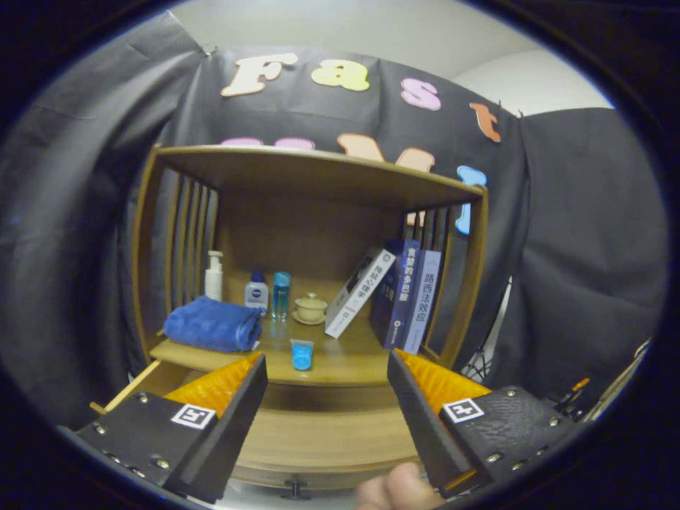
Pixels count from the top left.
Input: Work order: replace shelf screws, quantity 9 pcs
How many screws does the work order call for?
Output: 9 pcs
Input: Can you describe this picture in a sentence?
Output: Two black and orange gripper jaws reach toward a wooden shelf holding a towel, some bottles, a lidded cup and books, with black fabric and colourful letters behind it.
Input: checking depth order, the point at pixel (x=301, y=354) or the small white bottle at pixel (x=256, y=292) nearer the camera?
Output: The point at pixel (x=301, y=354)
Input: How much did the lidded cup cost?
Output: The photo can't show its price.
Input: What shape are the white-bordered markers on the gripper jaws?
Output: The markers are square.
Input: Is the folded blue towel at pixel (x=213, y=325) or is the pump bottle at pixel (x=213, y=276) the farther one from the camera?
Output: The pump bottle
